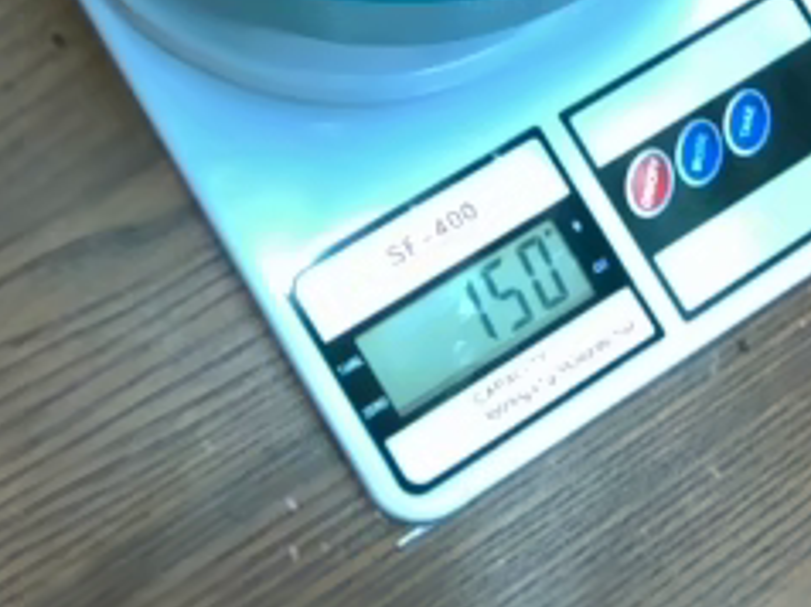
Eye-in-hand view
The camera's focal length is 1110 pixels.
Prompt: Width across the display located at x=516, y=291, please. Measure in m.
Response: 0.020 metres

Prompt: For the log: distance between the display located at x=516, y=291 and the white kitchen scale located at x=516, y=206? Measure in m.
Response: 0.019 metres

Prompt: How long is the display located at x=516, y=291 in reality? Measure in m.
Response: 0.051 metres

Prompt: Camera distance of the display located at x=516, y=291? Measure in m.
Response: 0.247 metres

